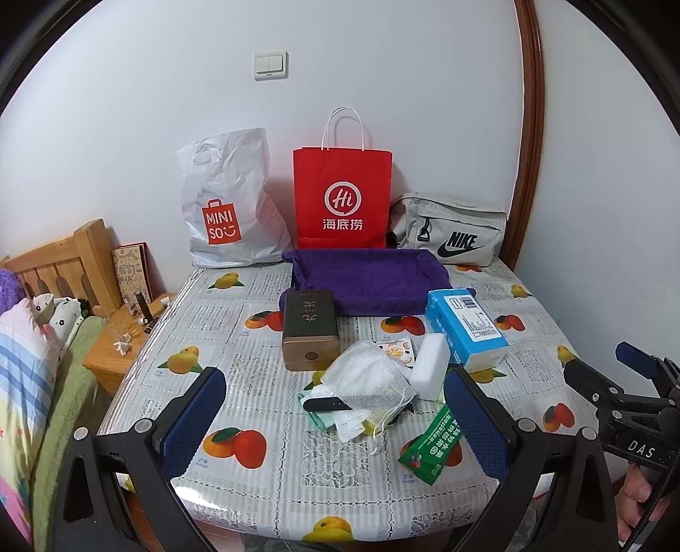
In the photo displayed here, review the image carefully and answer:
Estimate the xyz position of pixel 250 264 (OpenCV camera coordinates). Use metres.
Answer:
(-0.207, -0.074, 0.609)

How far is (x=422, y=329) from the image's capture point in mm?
455

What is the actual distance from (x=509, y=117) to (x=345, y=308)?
31.41 inches

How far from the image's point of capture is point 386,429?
300 millimetres

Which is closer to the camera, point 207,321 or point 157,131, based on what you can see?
point 207,321

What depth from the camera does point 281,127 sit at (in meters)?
0.57

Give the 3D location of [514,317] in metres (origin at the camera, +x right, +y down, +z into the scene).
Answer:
(0.394, 0.050, 0.480)

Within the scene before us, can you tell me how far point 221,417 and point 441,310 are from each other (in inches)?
14.82

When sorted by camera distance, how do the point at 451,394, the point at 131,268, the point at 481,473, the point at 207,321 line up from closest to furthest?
the point at 451,394 → the point at 481,473 → the point at 207,321 → the point at 131,268

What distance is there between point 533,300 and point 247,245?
0.73 metres

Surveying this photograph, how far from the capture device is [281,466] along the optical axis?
9.92 inches

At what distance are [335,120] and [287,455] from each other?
720 millimetres

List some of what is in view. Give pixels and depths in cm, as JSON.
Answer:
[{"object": "purple fabric tray", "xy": [369, 282], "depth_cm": 56.9}, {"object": "dark tin", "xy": [310, 331], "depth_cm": 35.7}, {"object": "bubble-wrap pouch", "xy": [367, 373], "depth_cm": 31.8}, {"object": "blue tissue pack", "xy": [465, 327], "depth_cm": 37.6}, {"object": "white sponge block", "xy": [431, 365], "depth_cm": 30.4}]

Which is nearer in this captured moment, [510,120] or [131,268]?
[510,120]

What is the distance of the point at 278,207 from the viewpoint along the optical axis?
697 millimetres

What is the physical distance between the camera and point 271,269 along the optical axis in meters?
0.61

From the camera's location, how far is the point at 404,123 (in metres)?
0.58

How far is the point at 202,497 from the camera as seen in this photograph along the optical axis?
202 mm
